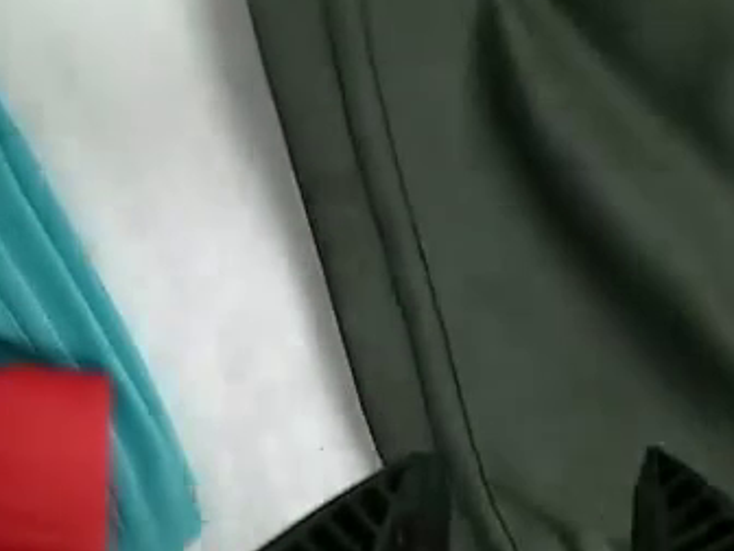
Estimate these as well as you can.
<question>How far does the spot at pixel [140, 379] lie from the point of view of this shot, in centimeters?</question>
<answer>20.8 cm</answer>
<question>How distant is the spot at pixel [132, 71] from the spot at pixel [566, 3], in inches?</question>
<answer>3.2 in</answer>
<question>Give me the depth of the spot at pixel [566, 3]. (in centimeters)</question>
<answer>18.1 cm</answer>
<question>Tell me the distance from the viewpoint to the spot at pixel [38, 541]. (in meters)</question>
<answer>0.189 m</answer>
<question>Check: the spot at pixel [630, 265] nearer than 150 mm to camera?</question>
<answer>no</answer>
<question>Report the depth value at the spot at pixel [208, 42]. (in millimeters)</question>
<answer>190 mm</answer>
